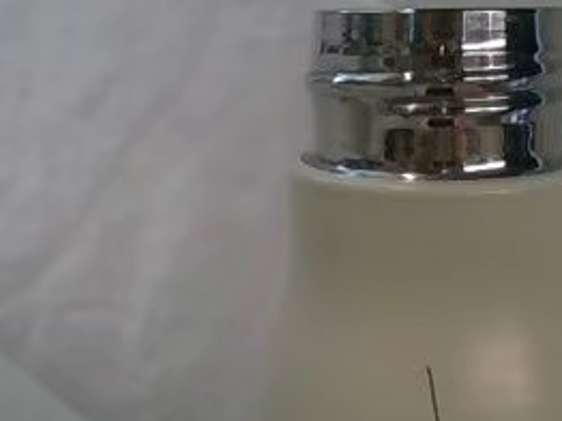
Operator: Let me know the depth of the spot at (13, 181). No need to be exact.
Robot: 63cm, roughly.
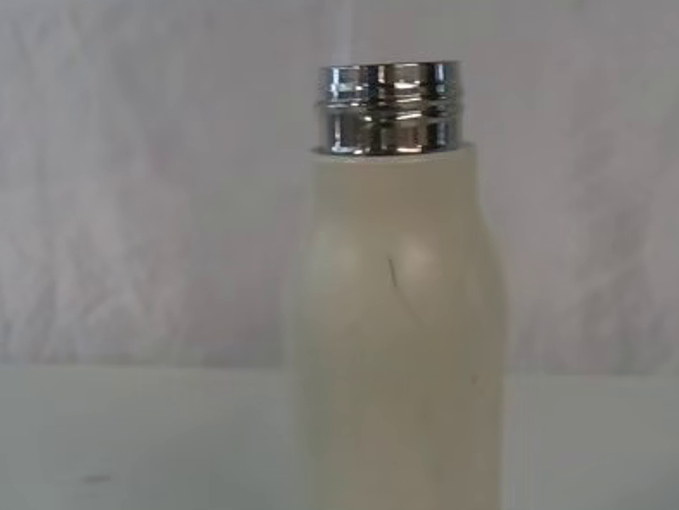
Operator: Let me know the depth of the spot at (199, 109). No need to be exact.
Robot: 57cm, roughly.
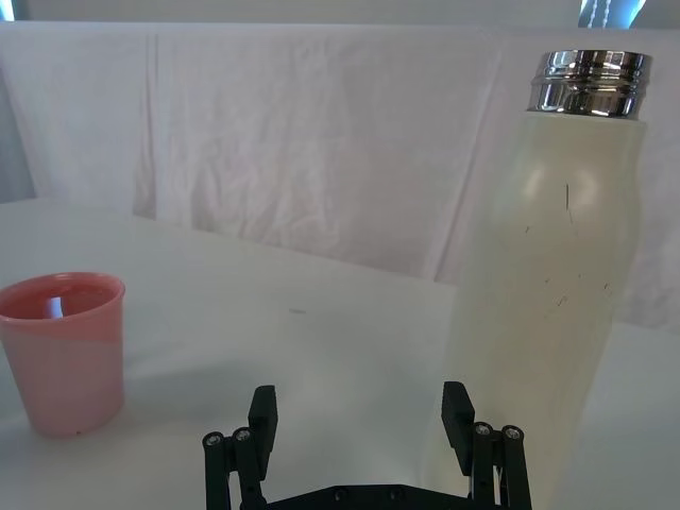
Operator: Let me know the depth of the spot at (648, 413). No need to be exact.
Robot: 31cm, roughly.
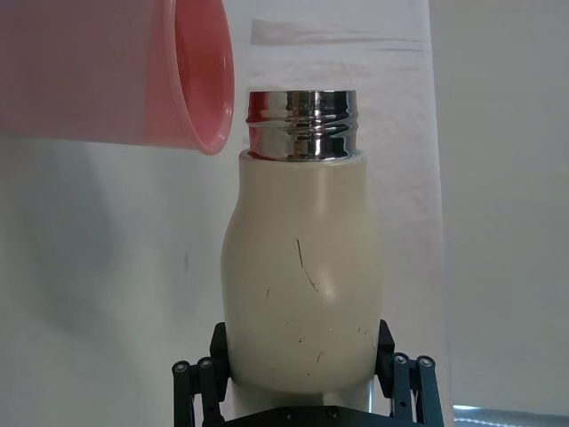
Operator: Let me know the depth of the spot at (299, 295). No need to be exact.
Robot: 13cm, roughly.
